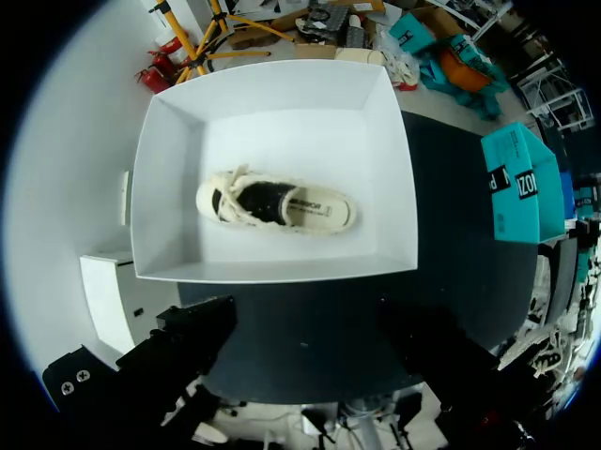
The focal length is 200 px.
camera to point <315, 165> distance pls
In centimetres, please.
Approximately 34.1 centimetres.
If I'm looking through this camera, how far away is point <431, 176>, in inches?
Depth: 13.7 inches.
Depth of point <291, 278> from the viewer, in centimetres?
Estimated at 21.5 centimetres.
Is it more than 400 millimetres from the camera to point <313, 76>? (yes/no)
No.
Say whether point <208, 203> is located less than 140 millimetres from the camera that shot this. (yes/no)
No.
